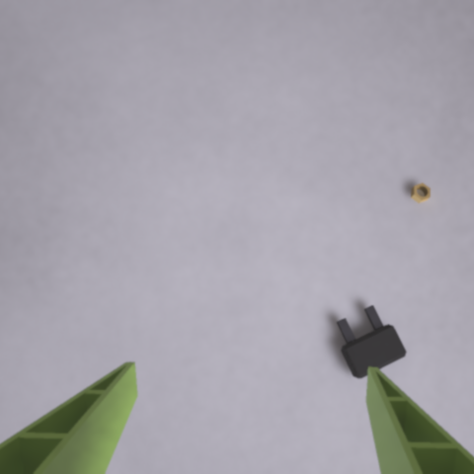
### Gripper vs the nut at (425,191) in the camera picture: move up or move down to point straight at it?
Up.

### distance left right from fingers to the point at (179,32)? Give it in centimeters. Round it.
Left by 8 cm.

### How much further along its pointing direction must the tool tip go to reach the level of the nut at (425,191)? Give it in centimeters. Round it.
Approximately 23 cm.

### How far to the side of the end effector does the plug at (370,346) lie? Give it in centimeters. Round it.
Right by 7 cm.

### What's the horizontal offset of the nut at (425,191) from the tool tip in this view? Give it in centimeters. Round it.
Right by 12 cm.

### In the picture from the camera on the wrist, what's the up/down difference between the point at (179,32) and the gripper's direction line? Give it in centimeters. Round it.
Up by 14 cm.

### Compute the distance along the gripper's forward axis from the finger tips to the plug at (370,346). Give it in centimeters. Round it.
Approximately 15 cm.

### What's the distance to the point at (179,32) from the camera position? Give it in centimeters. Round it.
Approximately 37 cm.

